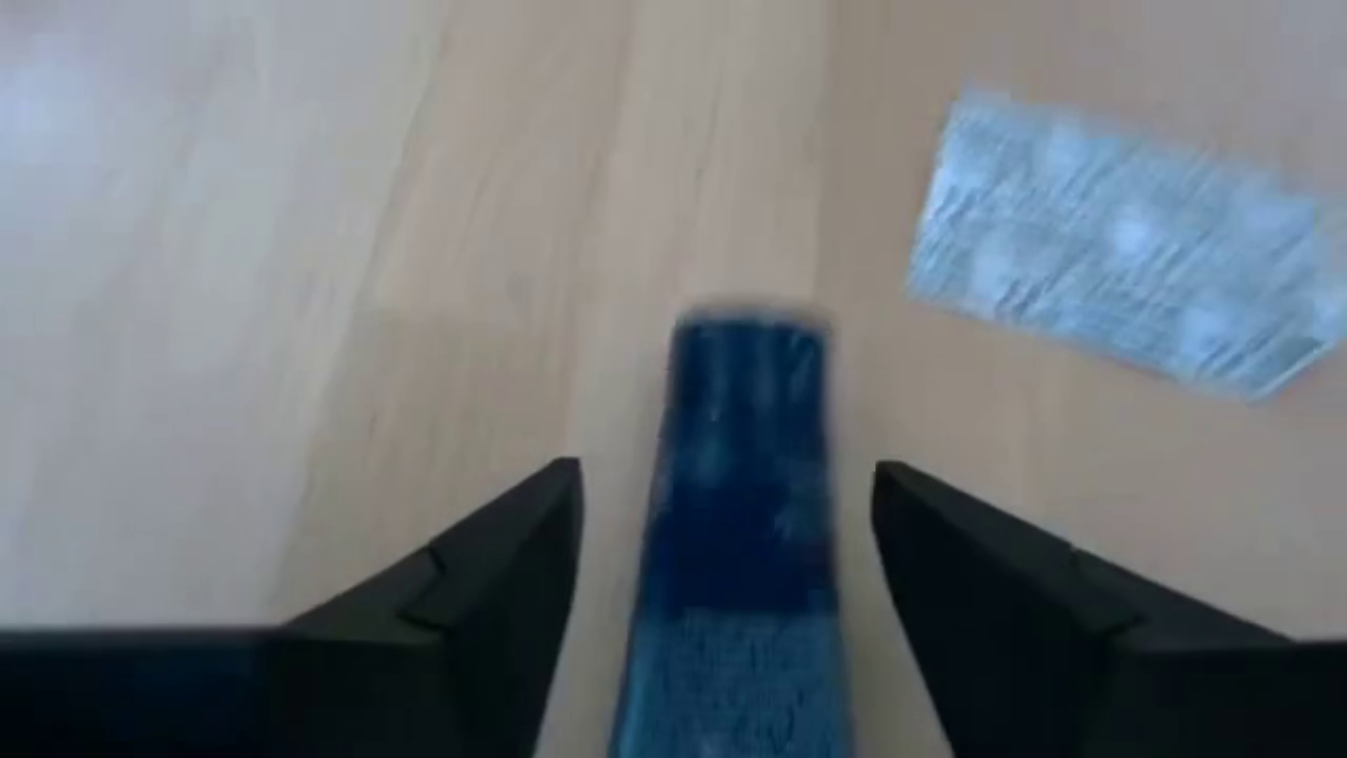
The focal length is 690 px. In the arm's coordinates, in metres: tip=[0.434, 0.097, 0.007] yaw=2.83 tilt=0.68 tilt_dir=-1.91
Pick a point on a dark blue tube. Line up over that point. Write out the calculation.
Dark blue tube: at (741, 525)
Spot straight below the gripper: (737, 490)
Gap right in the picture ≈ -0.002 m
Gap up in the picture ≈ -0.007 m
Picture right, in the arm's axes = (cos(yaw), sin(yaw)) = (cos(2.83), sin(2.83)) = (-0.952, 0.307)
Picture up, in the arm's axes = (-sin(yaw), cos(yaw)) = (-0.307, -0.952)
Move = gap right × picture right + gap up × picture up = -0.002 × (-0.952, 0.307) + (-0.007) × (-0.307, -0.952) = (0.004, 0.006) m
New position = tip + move = (0.434, 0.097) + (0.004, 0.006) = (0.438, 0.103) m
Distance to move = √(0.004² + 0.006²) = 0.007 m
Already lined up (within 0.02 m)? 0.007 < 0.02, so yes
